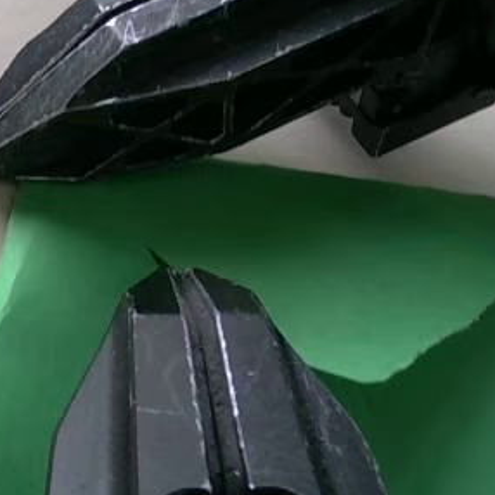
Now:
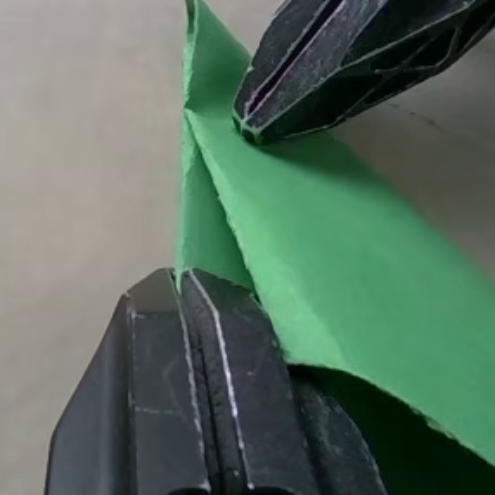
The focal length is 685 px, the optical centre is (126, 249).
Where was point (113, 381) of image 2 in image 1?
on the gripper
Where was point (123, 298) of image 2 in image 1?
on the gripper
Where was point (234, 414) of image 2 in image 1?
on the gripper
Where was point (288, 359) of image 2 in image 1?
on the gripper
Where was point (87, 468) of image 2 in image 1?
on the gripper
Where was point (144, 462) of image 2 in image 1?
on the gripper
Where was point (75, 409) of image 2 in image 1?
on the gripper
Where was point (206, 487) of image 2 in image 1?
on the gripper
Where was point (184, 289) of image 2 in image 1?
on the gripper
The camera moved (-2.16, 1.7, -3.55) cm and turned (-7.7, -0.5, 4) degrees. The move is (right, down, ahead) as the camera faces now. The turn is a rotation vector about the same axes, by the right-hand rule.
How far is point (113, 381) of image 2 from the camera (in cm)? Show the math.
In image 1: it moves with the camera, so can't triangulate
Depth ≈ 6.7 cm
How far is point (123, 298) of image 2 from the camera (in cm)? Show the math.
In image 1: it moves with the camera, so can't triangulate
Depth ≈ 7.7 cm
